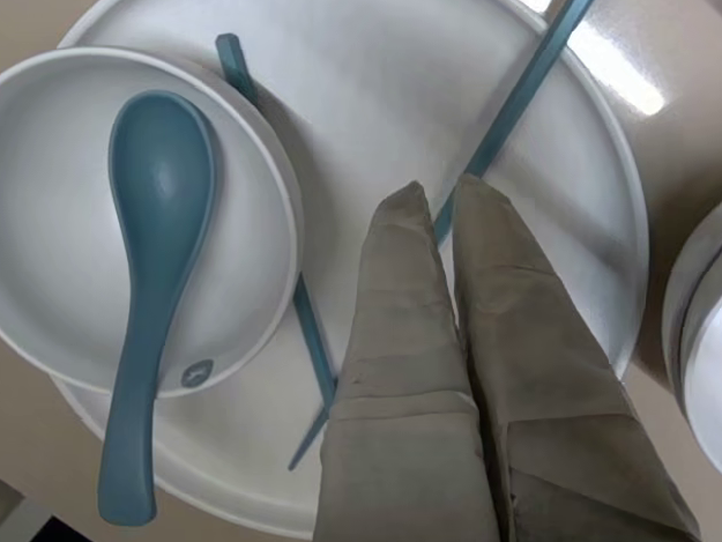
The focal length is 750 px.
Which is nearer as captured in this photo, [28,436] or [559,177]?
[559,177]

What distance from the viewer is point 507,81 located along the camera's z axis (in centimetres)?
25.7

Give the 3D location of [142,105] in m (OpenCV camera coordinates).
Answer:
(-0.074, -0.056, 0.254)

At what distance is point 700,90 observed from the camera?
258 millimetres

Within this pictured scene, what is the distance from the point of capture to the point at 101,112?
0.846ft

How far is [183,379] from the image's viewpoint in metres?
0.254

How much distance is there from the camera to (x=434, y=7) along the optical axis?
252mm

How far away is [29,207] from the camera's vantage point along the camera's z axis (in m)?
0.267

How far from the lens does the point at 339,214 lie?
0.287 m

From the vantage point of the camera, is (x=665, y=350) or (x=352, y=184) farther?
(x=352, y=184)

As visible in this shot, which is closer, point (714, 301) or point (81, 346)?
point (714, 301)

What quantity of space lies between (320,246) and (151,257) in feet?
0.211

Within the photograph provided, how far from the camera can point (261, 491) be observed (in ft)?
1.102

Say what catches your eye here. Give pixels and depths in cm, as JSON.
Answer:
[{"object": "plate", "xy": [387, 24], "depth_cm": 25.8}, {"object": "spoon", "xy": [156, 210], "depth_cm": 26.6}, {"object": "bowl", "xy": [17, 210], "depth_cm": 26.4}]

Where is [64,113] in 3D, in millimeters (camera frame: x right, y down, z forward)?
(-99, -53, 252)

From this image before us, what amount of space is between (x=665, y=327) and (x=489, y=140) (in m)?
0.087

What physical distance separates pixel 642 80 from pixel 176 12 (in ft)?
0.554

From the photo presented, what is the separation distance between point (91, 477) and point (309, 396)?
0.120 m
